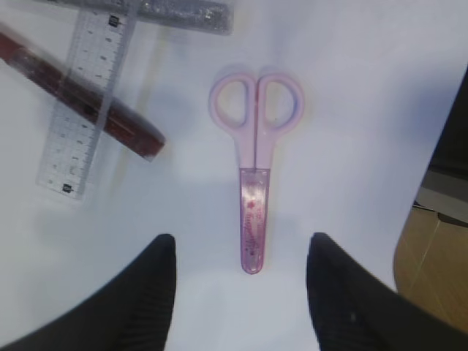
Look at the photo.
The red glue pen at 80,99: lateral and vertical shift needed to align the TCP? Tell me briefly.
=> Adjust 9.3 centimetres left and 3.2 centimetres up.
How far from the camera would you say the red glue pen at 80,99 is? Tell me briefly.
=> Roughly 21.0 centimetres from the viewpoint.
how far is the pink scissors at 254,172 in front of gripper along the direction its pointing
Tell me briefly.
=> Approximately 9.4 centimetres.
